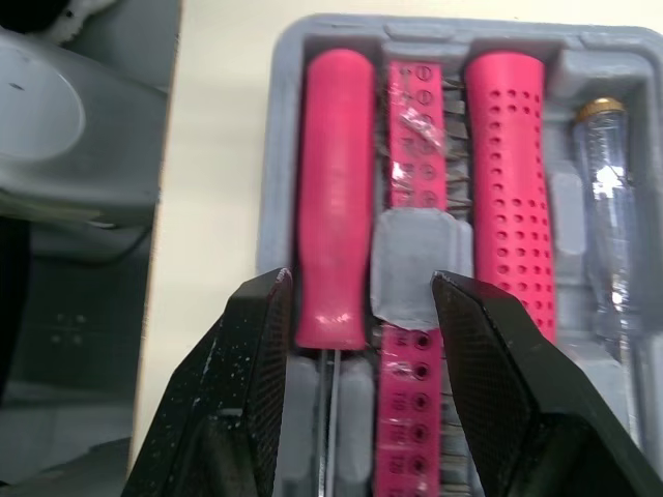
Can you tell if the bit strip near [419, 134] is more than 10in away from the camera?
nope
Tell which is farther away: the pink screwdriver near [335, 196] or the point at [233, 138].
the point at [233, 138]
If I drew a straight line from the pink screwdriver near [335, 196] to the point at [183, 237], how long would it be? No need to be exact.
2in
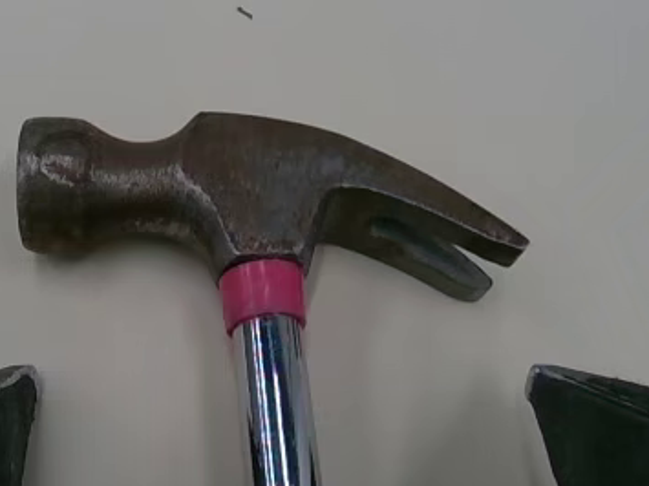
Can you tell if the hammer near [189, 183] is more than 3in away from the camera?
yep
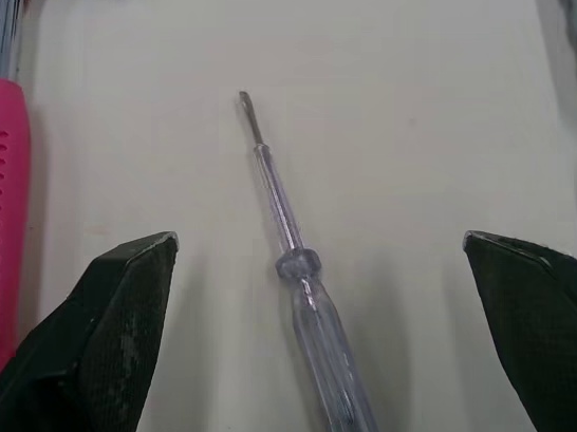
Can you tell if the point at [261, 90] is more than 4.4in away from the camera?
yep
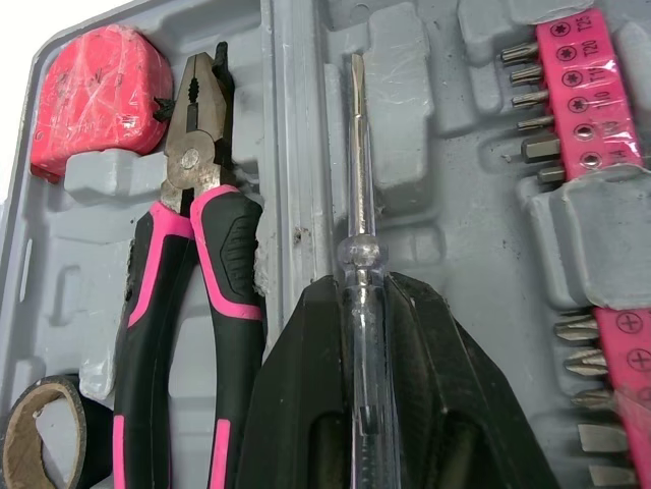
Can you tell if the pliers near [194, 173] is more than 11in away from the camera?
nope
